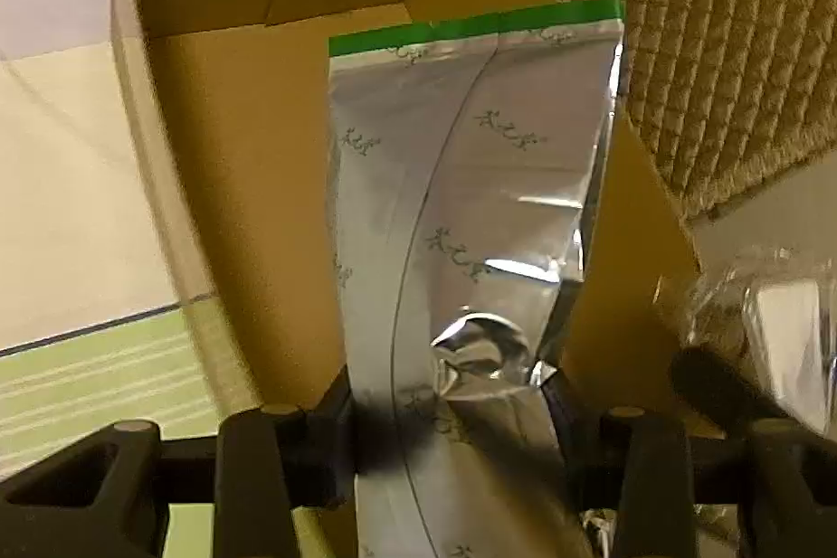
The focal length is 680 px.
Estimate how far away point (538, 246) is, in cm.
12.0
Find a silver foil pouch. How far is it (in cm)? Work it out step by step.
Position in the image: (470, 130)
Edge pixels: (339, 282), (582, 281)
Apparent size = sqrt((582 - 339)^2 + (282 - 281)^2) = 243 px
Real size: about 4.6 cm
Distance = focal length * real size / apparent size = 680 * 4.6 / 243 = 12.9 cm
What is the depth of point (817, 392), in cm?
20.5
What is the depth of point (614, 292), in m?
0.364
